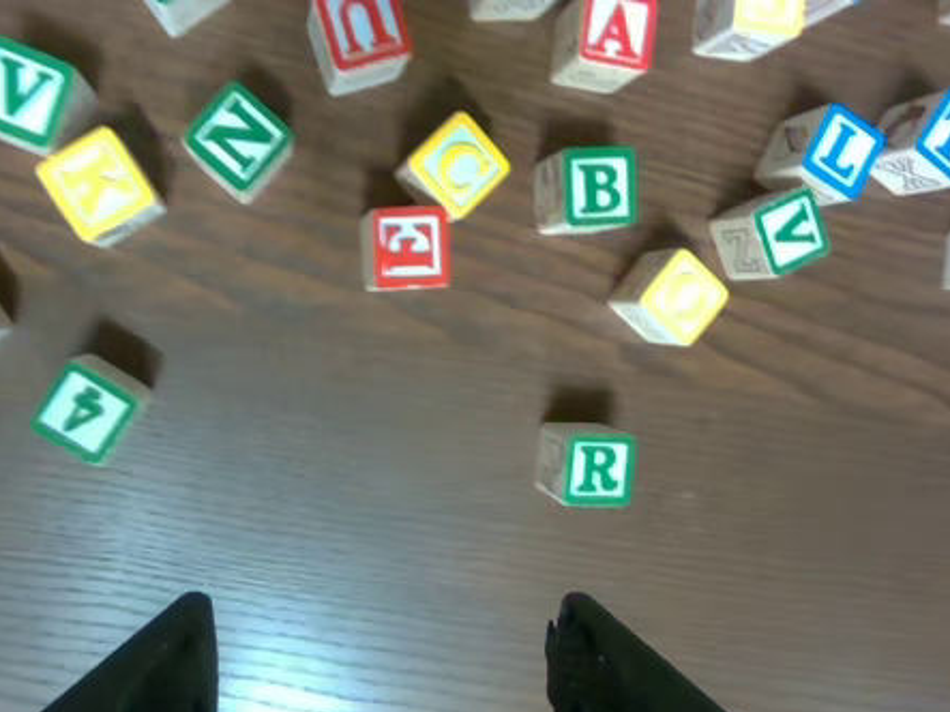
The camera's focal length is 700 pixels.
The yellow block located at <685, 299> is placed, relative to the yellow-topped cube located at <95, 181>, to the right in this shot.
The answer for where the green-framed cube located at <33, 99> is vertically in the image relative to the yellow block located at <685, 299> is up.
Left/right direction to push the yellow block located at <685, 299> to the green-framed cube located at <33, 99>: left.
